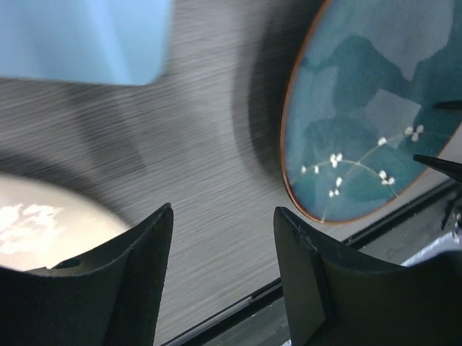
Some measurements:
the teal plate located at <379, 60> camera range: 21 cm
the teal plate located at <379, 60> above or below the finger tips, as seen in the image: above
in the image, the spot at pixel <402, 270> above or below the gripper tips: below
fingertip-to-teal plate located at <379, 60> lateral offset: right by 11 cm
